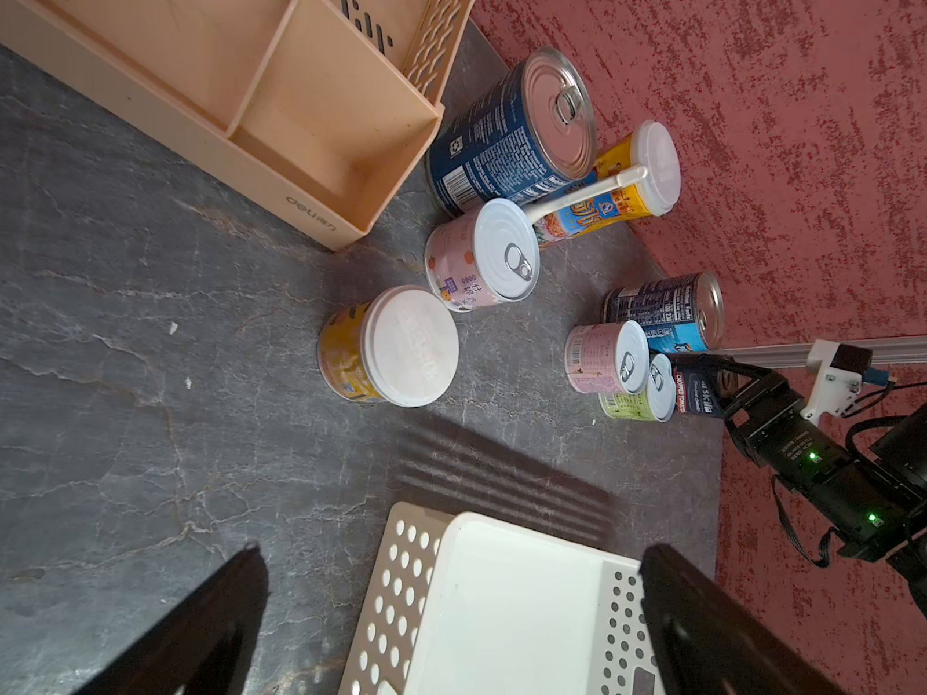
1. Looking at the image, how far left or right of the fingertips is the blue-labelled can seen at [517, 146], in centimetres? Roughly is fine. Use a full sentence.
In the left-right direction, the blue-labelled can seen at [517, 146] is displaced from the claw by 4 centimetres right.
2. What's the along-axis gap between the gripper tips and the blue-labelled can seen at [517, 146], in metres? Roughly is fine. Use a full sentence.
Along the gripper's pointing direction, the blue-labelled can seen at [517, 146] lies ahead of the fingertips by 0.24 metres.
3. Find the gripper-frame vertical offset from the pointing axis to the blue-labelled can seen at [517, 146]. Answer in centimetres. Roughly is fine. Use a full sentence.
For the arm to point straight at the blue-labelled can seen at [517, 146], its up/down shift in the gripper's frame is 8 centimetres up.
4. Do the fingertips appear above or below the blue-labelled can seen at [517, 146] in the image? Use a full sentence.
The fingertips appear below the blue-labelled can seen at [517, 146] in the image.
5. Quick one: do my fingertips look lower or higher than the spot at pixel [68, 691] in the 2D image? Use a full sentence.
In the 2D image, the fingertips appear higher than the spot at pixel [68, 691].
